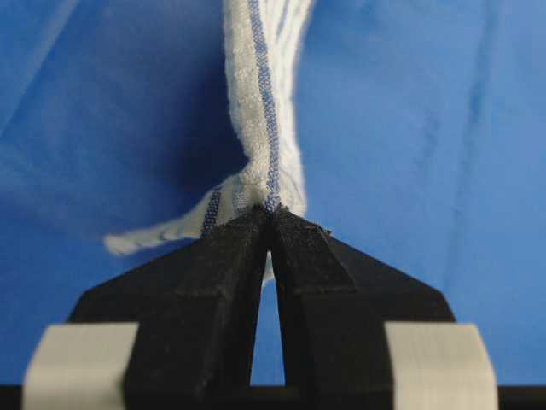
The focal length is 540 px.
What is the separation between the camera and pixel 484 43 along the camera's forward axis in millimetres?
406

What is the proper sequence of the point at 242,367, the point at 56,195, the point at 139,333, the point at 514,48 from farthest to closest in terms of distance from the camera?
the point at 514,48 → the point at 56,195 → the point at 242,367 → the point at 139,333

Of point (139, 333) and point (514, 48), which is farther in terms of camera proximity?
point (514, 48)

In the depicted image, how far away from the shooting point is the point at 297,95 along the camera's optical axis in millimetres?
352

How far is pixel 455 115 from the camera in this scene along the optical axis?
1.226 feet

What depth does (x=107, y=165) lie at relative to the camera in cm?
30.5

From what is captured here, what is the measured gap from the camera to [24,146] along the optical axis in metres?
0.30

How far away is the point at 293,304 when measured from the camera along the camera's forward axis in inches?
4.01

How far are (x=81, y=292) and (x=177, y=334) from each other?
21.1 centimetres

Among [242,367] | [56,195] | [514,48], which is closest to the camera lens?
[242,367]

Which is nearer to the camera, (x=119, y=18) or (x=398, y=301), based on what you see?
(x=398, y=301)

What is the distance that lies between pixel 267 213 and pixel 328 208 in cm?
17.5

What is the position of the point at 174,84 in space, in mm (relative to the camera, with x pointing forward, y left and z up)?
(336, 55, 73)

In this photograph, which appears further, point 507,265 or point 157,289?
point 507,265

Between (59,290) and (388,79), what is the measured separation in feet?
0.82

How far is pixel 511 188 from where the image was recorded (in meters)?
0.36

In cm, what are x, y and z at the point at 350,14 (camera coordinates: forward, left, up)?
(38.7, -6.2, 13.4)

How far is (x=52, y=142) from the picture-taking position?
0.30 meters

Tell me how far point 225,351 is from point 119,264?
201 millimetres

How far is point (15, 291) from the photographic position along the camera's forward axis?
26.7 centimetres

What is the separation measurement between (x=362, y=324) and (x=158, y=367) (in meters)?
0.03

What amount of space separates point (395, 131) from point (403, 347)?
11.81 inches

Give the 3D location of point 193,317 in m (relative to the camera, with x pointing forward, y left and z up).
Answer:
(0.088, 0.011, -0.019)
